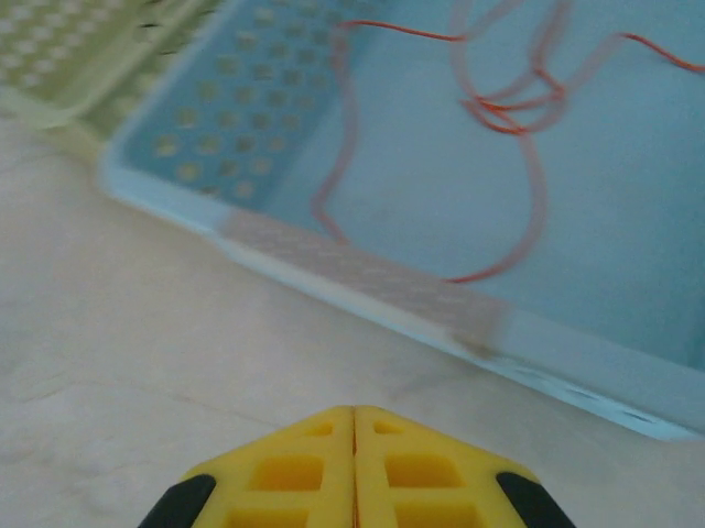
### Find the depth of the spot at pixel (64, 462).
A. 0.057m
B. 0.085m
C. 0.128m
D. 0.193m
D. 0.193m

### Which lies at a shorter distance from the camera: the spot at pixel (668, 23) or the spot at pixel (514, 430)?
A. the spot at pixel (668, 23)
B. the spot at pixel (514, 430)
B. the spot at pixel (514, 430)

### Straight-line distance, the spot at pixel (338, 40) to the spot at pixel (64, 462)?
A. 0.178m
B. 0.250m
B. 0.250m

